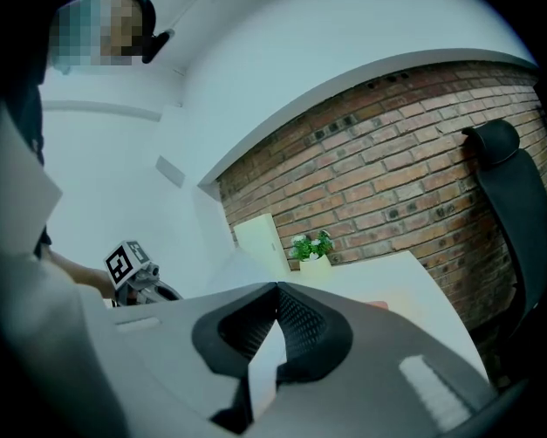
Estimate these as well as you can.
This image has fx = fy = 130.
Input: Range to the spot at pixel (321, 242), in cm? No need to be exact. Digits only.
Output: 51
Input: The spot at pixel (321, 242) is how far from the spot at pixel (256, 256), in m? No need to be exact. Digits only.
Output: 0.35
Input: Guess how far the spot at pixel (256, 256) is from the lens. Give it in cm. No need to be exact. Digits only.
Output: 68
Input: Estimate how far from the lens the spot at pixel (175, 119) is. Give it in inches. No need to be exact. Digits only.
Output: 30
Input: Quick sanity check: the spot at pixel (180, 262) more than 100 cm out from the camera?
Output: No
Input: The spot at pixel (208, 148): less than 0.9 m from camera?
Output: Yes
